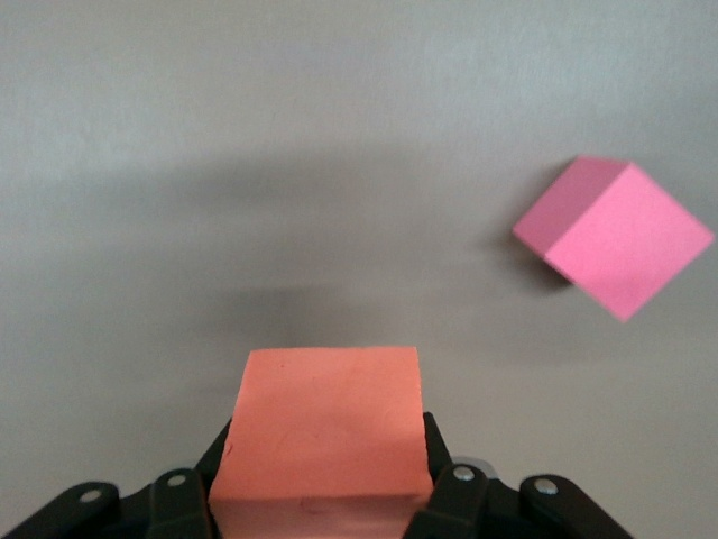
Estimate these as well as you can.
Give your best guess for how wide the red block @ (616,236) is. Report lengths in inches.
I'd estimate 3.2 inches.
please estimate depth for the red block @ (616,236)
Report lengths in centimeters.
It's about 21.5 centimeters away.
